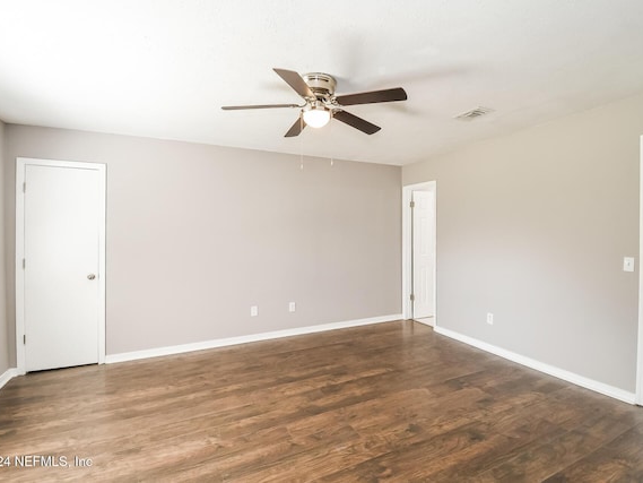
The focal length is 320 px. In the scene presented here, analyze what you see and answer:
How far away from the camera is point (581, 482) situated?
173cm

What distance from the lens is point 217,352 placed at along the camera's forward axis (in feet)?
12.5

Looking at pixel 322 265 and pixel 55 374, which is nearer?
pixel 55 374

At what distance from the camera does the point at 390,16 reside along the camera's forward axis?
160 cm

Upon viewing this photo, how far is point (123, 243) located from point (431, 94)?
3423 millimetres

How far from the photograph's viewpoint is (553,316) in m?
3.06

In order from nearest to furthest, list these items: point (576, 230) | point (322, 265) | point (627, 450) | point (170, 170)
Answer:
point (627, 450) < point (576, 230) < point (170, 170) < point (322, 265)

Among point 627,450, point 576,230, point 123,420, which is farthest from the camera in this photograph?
point 576,230

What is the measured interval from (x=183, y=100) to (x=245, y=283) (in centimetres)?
225

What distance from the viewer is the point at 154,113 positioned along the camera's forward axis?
2.94 metres

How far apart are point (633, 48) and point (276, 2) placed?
81.4 inches

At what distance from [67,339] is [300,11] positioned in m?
3.78

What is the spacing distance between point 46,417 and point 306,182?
3478 mm

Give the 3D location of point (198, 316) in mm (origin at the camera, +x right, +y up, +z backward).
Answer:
(-1475, -896, -3881)

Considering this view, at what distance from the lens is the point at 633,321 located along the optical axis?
8.21 feet

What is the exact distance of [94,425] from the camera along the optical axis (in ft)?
7.72

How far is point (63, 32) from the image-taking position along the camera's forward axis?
1777mm

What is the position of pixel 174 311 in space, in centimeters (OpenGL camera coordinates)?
(-171, -82, -378)

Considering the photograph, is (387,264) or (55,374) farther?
(387,264)

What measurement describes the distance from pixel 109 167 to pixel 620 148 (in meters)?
4.85

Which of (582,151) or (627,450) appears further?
(582,151)

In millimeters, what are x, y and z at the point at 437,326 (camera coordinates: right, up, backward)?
(1633, -1188, -4424)

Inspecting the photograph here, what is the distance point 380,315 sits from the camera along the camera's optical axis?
4.95 metres
